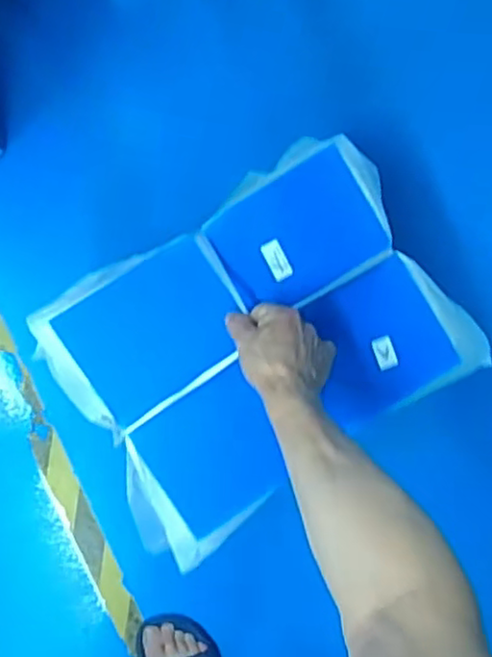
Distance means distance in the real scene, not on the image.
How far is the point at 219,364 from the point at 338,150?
9.98 inches

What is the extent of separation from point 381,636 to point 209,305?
41.2 centimetres

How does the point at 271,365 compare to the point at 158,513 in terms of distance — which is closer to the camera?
the point at 271,365

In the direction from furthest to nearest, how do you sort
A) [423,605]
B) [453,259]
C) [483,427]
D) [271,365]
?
[483,427]
[453,259]
[271,365]
[423,605]

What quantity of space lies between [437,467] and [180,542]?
948mm

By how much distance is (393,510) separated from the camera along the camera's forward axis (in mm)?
401

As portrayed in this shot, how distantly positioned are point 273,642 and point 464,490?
67.4 cm

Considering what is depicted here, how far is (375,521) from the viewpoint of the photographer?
405mm

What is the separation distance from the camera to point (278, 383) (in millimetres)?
559

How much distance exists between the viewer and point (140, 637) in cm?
98.9

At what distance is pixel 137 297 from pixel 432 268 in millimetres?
761

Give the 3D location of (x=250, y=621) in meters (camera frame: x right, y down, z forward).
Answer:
(0.007, 0.450, 1.017)

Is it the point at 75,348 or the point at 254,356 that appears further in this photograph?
the point at 75,348

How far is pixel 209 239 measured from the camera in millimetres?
684

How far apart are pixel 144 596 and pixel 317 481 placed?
709 millimetres

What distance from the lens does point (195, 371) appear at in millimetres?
688

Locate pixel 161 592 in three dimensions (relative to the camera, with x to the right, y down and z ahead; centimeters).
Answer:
(-13.3, 42.0, 106.0)

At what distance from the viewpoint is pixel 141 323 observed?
2.273 feet

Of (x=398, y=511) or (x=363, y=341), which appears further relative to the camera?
(x=363, y=341)

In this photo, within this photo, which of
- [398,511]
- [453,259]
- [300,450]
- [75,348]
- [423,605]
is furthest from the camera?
[453,259]

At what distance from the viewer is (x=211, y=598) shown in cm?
104.0

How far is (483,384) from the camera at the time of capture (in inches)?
53.62

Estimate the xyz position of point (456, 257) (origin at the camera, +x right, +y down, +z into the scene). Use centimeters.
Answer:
(39.0, -13.0, 123.1)
